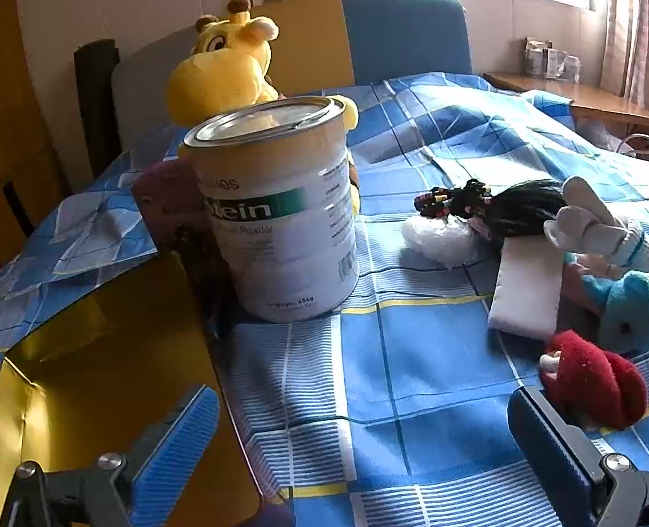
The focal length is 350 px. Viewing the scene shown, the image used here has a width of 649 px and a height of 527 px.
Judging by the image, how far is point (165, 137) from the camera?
718 mm

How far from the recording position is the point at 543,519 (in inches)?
5.19

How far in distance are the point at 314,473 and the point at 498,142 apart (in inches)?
22.57

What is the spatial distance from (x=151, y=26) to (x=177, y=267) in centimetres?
117.4

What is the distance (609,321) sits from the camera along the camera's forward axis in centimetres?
20.5

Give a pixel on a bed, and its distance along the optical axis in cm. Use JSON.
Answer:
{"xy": [423, 342], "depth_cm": 26.3}

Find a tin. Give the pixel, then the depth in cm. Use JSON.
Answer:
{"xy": [276, 212], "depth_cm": 24.0}

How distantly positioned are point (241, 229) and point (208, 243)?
0.12 m

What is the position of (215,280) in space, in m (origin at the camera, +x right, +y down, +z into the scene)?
(-0.115, 0.016, 0.353)

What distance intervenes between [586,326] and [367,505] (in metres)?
0.24

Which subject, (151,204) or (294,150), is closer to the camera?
(294,150)

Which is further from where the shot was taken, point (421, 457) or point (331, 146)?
point (331, 146)

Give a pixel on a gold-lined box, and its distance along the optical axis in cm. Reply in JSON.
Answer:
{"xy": [100, 381], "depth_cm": 27.9}

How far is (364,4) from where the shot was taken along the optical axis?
81.2 cm

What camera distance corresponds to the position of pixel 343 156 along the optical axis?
25.7 centimetres

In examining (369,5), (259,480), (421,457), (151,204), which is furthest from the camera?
(369,5)

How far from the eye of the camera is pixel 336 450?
0.20 metres

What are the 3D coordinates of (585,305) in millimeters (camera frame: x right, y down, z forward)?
(230, 34, 244)

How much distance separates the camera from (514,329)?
0.24 metres

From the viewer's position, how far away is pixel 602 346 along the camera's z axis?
0.21m
